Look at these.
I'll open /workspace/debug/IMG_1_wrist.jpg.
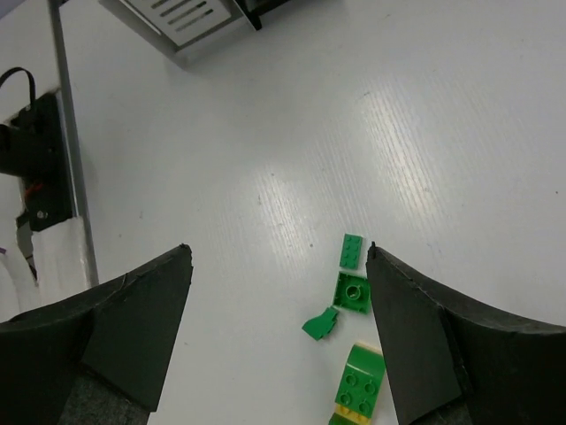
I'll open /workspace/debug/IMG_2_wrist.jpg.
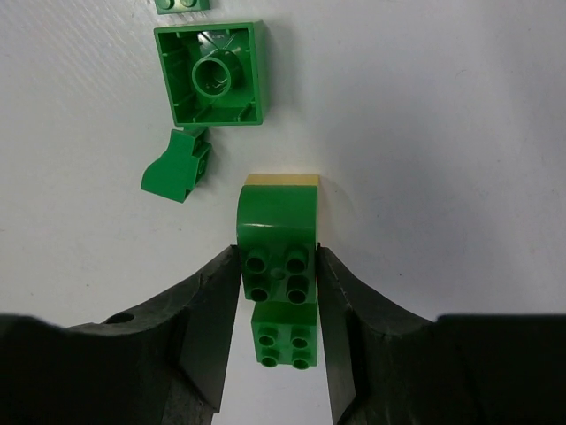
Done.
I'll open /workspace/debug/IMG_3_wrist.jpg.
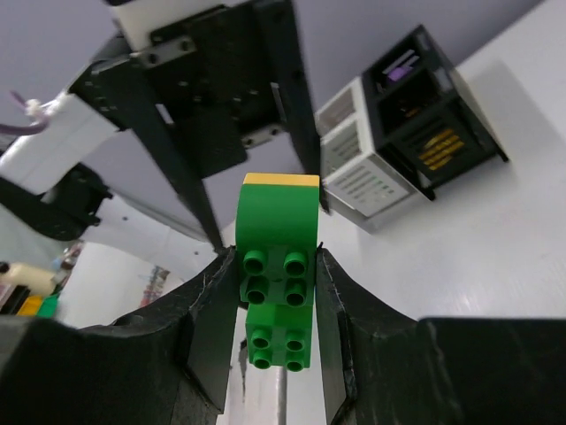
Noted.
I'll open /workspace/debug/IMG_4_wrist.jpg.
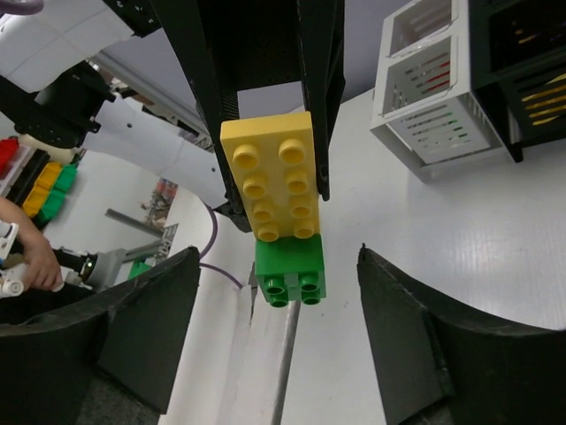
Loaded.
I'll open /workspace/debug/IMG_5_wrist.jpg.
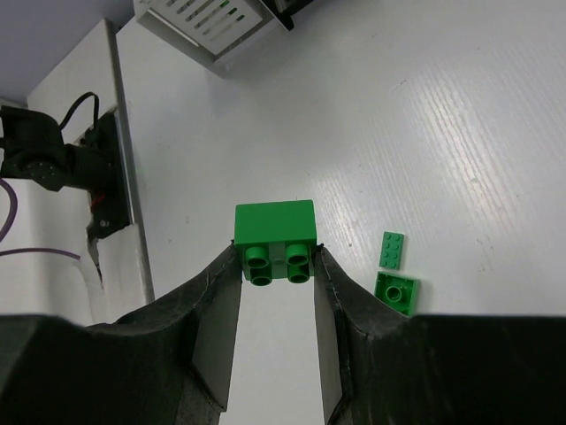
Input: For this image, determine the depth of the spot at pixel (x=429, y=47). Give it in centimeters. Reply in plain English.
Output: Looks like 32.2 centimeters.
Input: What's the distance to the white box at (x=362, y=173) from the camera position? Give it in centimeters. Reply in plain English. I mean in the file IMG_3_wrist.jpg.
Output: The depth is 46.1 centimeters.
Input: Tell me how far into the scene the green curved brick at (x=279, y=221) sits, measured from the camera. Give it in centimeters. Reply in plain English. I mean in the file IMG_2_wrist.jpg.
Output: 13.5 centimeters or so.
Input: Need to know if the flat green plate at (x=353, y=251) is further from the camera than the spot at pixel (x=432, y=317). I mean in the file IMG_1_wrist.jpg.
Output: yes
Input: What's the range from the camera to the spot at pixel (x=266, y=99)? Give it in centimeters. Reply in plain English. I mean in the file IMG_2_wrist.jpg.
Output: Depth: 12.8 centimeters.
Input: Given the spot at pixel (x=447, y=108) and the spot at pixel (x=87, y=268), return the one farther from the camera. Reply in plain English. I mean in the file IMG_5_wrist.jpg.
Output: the spot at pixel (x=87, y=268)
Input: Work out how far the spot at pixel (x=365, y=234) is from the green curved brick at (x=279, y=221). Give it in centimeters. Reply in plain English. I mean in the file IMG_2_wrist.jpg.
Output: Best guess: 5.0 centimeters.
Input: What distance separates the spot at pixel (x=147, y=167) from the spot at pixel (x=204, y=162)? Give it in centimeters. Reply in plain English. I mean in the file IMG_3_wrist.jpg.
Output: I'd say 62.3 centimeters.
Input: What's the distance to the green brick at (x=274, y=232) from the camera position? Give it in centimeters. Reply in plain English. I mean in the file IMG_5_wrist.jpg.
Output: I'd say 13.5 centimeters.
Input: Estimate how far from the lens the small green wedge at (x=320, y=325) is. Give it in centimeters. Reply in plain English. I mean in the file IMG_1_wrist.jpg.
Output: Looks like 32.0 centimeters.
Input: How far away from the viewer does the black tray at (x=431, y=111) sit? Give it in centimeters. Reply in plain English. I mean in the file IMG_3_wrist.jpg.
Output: Somewhere near 38.2 centimeters.
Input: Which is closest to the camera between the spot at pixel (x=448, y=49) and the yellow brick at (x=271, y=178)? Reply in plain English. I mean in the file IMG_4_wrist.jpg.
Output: It looks like the yellow brick at (x=271, y=178) is nearer.
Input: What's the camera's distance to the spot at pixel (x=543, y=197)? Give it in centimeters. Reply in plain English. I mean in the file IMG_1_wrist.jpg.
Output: Close to 28.6 centimeters.
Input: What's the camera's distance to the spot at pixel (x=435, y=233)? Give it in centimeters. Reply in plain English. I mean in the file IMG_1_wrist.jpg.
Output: I'd estimate 31.1 centimeters.
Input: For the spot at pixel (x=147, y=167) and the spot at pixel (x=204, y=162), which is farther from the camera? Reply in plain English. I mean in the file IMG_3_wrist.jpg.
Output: Farther: the spot at pixel (x=147, y=167)
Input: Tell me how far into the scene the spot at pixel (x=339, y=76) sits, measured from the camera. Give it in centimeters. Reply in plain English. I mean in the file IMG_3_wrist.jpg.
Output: Roughly 64.7 centimeters from the viewpoint.
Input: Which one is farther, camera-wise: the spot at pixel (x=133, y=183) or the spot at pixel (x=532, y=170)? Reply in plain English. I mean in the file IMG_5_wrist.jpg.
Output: My answer is the spot at pixel (x=133, y=183).
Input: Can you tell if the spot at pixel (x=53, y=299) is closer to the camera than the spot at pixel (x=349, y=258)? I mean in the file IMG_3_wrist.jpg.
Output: no
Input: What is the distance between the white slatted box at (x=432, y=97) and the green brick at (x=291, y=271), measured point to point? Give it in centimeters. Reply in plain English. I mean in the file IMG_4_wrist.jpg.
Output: 26.7 centimeters or so.
